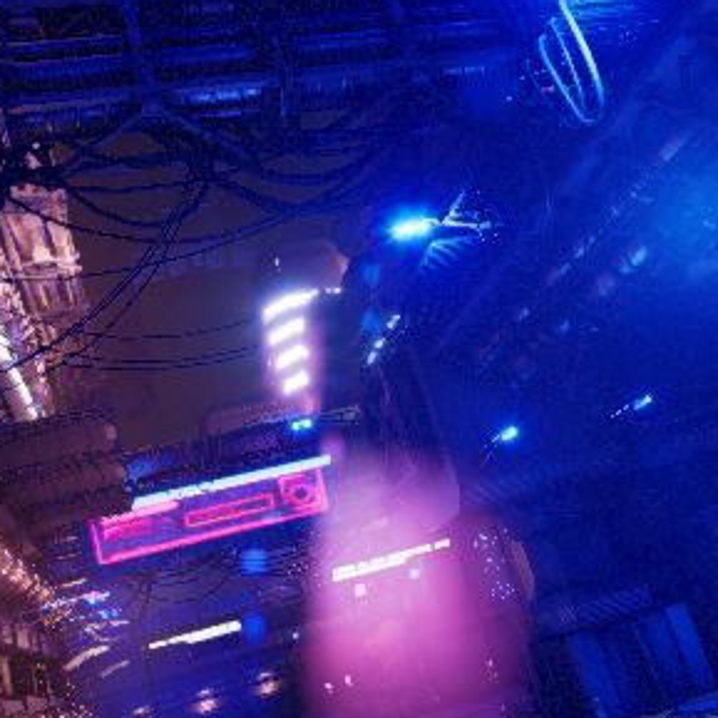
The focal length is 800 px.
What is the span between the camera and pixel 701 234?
17.5 m

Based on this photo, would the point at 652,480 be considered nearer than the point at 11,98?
No

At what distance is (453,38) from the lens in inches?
641

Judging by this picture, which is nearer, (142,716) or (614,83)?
(614,83)

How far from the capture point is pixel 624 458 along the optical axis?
27.2 metres

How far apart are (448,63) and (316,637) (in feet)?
181

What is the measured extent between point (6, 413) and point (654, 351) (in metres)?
25.0

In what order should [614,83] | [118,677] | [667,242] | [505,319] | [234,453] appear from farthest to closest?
[118,677] > [234,453] > [505,319] > [667,242] > [614,83]

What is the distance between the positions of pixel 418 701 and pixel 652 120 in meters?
37.0

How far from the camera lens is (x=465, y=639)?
42.2 meters

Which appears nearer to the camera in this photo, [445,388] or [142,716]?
[445,388]

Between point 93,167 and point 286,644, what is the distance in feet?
175

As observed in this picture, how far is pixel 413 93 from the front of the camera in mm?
16457

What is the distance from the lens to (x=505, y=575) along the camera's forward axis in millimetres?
44494

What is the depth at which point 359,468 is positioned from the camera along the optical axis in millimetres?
46869

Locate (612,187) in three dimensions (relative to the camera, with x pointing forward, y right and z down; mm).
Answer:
(18449, 5606, -3715)

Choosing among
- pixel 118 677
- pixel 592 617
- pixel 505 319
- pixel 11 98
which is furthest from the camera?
pixel 118 677

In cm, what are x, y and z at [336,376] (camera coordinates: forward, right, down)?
(4856, -146, 129)

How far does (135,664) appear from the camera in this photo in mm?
59390

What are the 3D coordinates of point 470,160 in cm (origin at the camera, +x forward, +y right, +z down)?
(3536, 472, -835)

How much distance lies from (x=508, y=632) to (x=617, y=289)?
92.7 feet

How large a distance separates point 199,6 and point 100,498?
71.9 feet

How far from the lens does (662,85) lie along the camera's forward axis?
15.2 m
